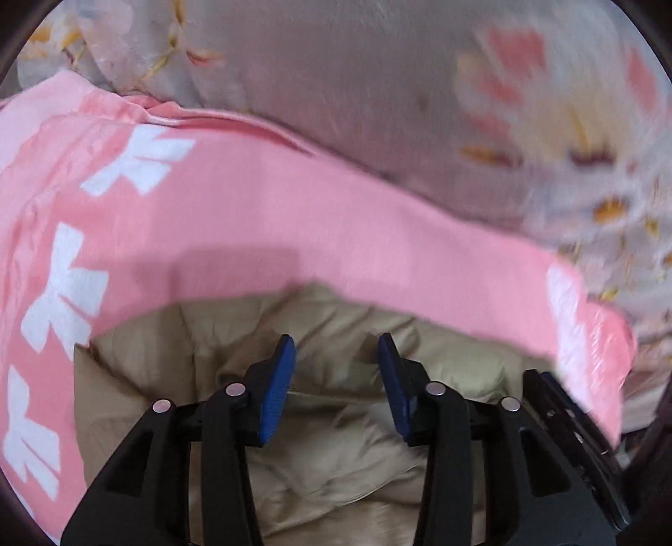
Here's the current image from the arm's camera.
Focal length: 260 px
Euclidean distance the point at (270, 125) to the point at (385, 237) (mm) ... 159
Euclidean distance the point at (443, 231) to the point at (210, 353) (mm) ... 248
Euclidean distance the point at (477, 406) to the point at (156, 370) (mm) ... 148
